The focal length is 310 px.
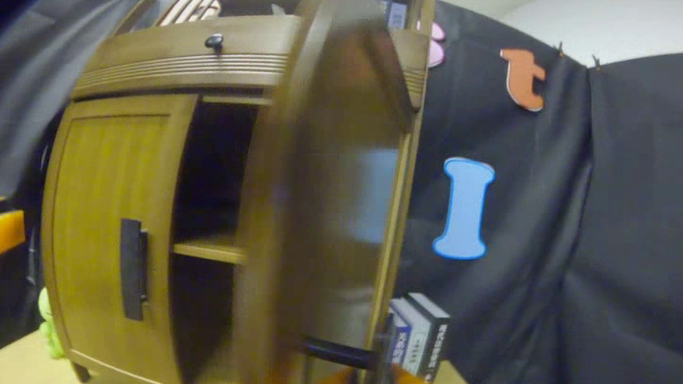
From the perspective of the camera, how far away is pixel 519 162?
2.695 ft

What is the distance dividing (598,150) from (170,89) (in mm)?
1236

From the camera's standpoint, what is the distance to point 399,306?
57.4cm

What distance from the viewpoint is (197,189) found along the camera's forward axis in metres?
0.663

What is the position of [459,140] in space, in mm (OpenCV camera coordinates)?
(333, -179, 806)

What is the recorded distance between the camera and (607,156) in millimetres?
739

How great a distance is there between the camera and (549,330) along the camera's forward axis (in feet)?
2.503

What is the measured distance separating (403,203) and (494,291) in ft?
2.203

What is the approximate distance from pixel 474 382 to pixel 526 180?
805 millimetres

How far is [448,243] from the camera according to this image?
2.541ft

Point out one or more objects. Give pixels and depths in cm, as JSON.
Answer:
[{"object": "cabinet", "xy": [181, 67], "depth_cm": 34.3}]

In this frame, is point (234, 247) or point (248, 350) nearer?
point (248, 350)

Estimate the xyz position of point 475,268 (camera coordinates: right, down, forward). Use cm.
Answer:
(38.9, 24.4, 77.7)

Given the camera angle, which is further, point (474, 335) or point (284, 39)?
point (474, 335)

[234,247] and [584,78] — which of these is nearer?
[234,247]

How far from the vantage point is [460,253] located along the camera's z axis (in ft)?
2.537

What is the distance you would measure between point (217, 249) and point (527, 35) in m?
1.345

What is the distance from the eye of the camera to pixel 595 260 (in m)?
0.689
